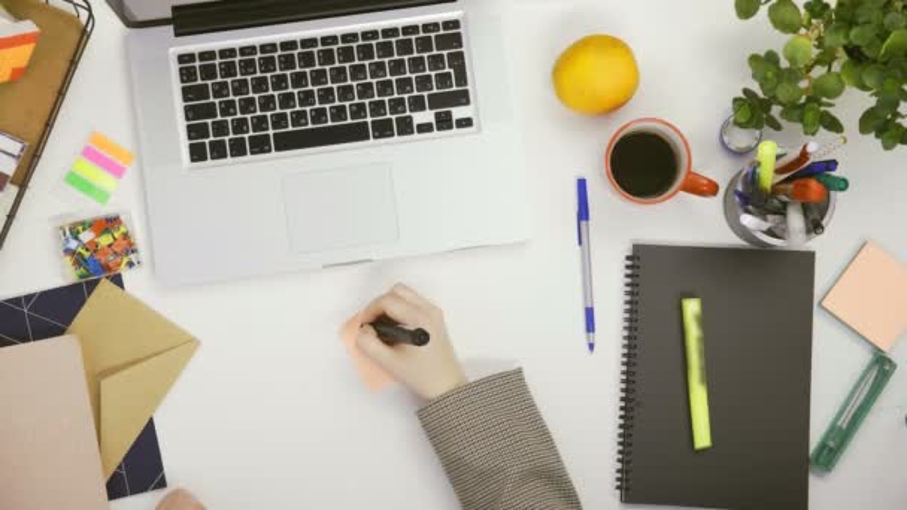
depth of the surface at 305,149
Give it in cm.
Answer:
89.7 cm
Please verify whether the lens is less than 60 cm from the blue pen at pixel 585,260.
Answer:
no
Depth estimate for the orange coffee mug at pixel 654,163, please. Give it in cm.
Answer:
90.2 cm
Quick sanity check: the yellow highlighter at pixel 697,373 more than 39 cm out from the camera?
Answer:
yes
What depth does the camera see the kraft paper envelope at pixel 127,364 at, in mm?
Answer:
900 mm
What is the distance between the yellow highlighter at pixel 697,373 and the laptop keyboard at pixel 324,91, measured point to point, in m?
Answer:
0.420 m
